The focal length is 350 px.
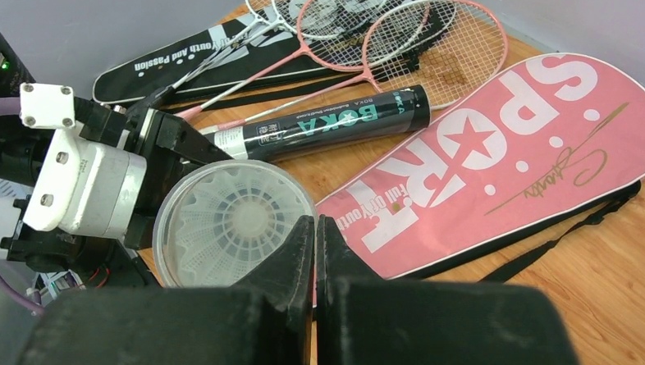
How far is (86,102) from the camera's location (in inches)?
6.18

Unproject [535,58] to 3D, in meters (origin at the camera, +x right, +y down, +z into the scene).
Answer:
(0.340, -0.198, 0.564)

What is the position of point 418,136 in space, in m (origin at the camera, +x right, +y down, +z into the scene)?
(0.149, -0.071, 0.546)

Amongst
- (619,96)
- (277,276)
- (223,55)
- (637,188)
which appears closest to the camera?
(277,276)

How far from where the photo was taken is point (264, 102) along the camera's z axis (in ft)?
2.015

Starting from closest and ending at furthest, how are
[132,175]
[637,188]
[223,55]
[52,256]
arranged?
1. [132,175]
2. [52,256]
3. [637,188]
4. [223,55]

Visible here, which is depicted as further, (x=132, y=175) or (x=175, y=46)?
(x=175, y=46)

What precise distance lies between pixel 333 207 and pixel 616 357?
378 millimetres

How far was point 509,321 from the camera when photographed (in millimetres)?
33

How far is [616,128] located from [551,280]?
0.249 metres

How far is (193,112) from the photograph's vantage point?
59.4 cm

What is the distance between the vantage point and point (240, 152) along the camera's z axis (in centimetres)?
50.6

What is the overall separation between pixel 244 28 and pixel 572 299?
681mm

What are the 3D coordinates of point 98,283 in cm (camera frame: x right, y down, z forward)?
(-32.6, 14.7, 50.2)

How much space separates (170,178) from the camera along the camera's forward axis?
24.0 cm

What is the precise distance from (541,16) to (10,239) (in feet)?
2.695

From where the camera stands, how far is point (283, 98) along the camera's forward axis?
0.614m

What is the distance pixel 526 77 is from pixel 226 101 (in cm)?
49.7

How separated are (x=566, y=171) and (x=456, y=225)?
0.583ft

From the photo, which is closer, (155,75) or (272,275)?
(272,275)

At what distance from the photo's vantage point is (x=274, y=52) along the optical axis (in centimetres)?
63.8

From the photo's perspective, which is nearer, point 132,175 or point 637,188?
point 132,175

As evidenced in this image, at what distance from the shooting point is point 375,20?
63.8cm
